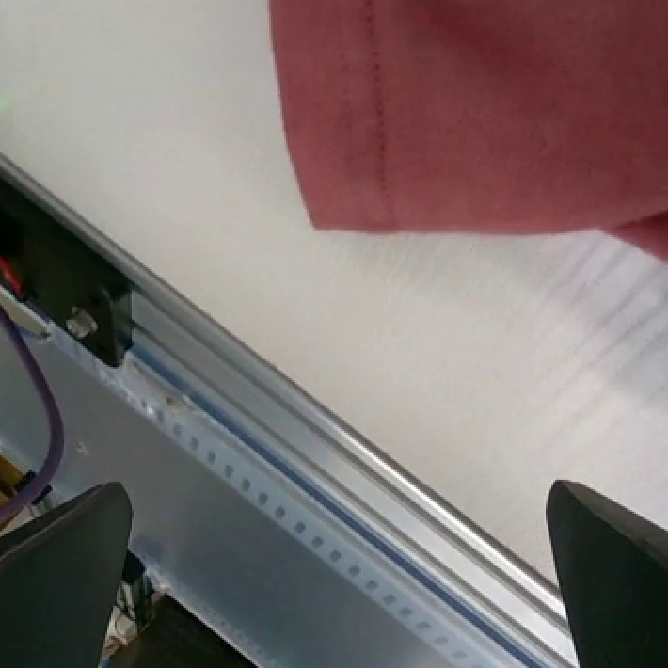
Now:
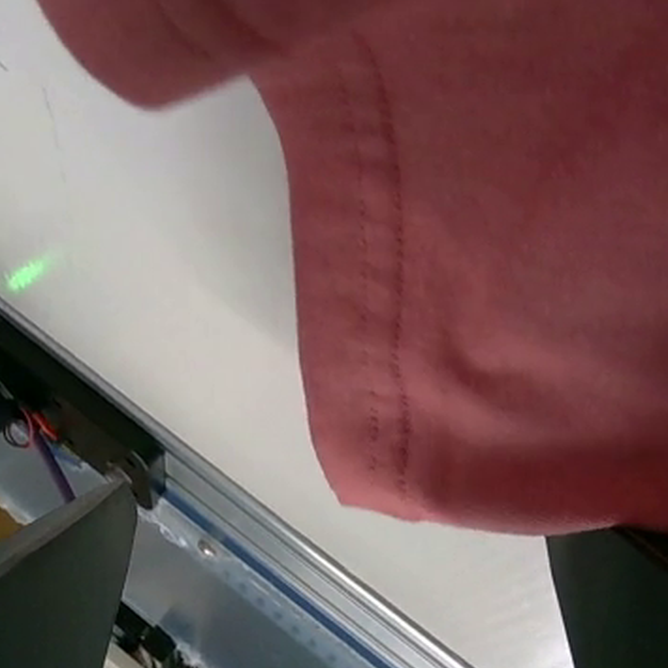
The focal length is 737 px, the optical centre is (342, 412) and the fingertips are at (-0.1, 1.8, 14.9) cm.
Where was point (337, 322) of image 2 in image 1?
out of view
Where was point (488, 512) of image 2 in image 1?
[469, 204]
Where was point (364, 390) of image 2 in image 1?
[338, 63]
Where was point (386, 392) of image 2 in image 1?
[361, 60]
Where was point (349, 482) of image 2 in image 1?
[323, 192]
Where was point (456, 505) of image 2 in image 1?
[434, 201]
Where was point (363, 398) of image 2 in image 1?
[337, 75]
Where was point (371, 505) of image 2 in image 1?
[346, 221]
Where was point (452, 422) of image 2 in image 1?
[427, 86]
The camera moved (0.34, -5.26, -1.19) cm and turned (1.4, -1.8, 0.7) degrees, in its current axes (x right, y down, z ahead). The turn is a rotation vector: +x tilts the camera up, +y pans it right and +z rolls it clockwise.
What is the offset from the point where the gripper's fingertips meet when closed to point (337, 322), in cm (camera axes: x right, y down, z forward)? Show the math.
Same point in image 1: out of view, so can't triangulate
Depth ≈ 13.3 cm
Right of the camera = (x − centre x) × depth / focal length = (337 − 342) × 13.3 / 737 = -0.1 cm
Down from the camera = (y − centre y) × depth / focal length = (322 − 412) × 13.3 / 737 = -1.6 cm
From the fingertips = (right, down, depth) − fingertips = (-0.1, -1.6, 13.3) − (-0.1, 1.8, 14.9) = (0.0, -3.4, -1.6) cm
Is that point where the fingertips would close? no
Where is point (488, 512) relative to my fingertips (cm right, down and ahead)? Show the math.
Same point in image 1: (469, 204)
Lens distortion: small
With the camera's turn undone = (469, 204) rotated by (-1.4, 1.8, -0.7) degrees = (490, 220)
Parallax in y = 220 − 512 = -292 px
Pixels from centre = 220 − 412 = -192 px
Depth = (focal length × move down − pixels from centre × move ahead) / parallax = (737 × (-5.26) − (-192) × (-1.19)) / (-292) = (-3876.62 − 228.48) / (-292) = -4105.1 / (-292) = 14.1 cm
Right of the camera = (x − centre x) × depth / focal length = (488 − 342) × 14.1 / 737 = 2.8 cm
Down from the camera = (y − centre y) × depth / focal length = (512 − 412) × 14.1 / 737 = 1.9 cm
From the fingertips = (right, down, depth) − fingertips = (2.8, 1.9, 14.1) − (-0.1, 1.8, 14.9) = (2.9, 0.1, -0.8) cm
Is that point where the fingertips would close? maybe
